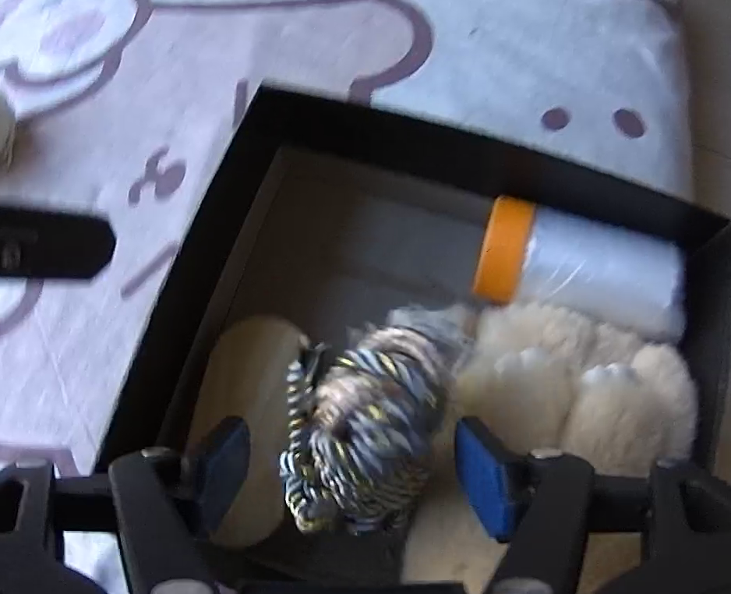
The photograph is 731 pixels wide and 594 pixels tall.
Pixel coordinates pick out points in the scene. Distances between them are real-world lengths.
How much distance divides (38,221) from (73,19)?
0.318m

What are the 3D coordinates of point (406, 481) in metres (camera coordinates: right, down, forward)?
(0.010, 0.043, 0.131)

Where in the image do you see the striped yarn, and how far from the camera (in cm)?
(369, 429), 12.4 cm

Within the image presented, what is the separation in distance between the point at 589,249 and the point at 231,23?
0.820ft

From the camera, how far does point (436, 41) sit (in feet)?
1.011

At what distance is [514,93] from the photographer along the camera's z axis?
0.294 meters

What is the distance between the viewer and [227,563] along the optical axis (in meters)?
0.200

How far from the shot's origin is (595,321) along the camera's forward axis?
0.693 ft

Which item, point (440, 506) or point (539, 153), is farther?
point (539, 153)

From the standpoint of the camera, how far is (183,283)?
201 millimetres

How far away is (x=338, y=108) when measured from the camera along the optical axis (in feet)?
0.713

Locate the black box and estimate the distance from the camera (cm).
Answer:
[220,244], 22.2 cm

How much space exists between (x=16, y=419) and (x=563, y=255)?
0.259 metres

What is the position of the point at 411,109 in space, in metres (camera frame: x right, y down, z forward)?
(0.024, -0.098, 0.291)

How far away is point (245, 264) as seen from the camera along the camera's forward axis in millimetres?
255

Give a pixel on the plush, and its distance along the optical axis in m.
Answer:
(577, 375), 0.183 m

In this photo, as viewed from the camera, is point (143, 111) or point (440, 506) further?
point (143, 111)

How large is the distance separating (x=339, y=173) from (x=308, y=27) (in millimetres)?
117

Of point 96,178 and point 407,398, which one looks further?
point 96,178

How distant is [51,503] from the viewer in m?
0.074
